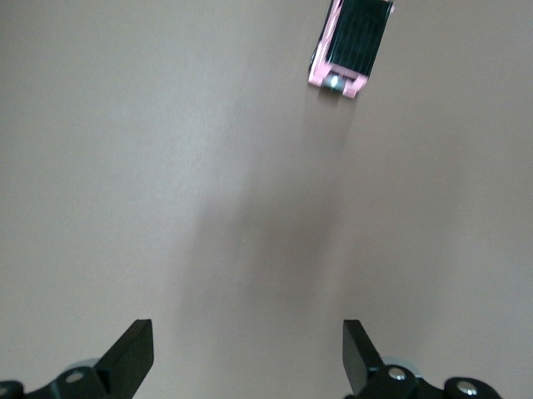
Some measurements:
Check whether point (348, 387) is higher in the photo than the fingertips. No.
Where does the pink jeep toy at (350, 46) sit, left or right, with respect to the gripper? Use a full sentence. To grasp the pink jeep toy at (350, 46), the jaws have to slide right.
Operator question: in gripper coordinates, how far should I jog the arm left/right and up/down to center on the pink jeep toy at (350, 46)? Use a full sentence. The in-plane displacement from the gripper axis to the pink jeep toy at (350, 46) amounts to 2.8in right and 6.9in up.
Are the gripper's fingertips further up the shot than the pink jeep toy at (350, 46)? No.
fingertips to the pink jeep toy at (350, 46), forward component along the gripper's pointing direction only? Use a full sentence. The forward offset of the pink jeep toy at (350, 46) from the gripper's fingertips along the tool axis is 3.8in.
